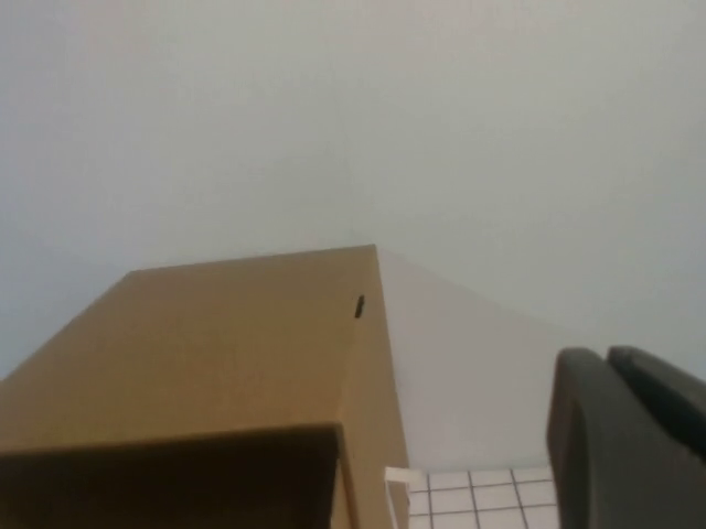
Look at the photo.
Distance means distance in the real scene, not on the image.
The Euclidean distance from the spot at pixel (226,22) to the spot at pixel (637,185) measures 40.2 cm.
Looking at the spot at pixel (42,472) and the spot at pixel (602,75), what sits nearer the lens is the spot at pixel (42,472).
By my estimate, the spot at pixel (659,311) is 66.2 cm from the camera.
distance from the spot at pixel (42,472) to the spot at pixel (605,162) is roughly 51.8 cm
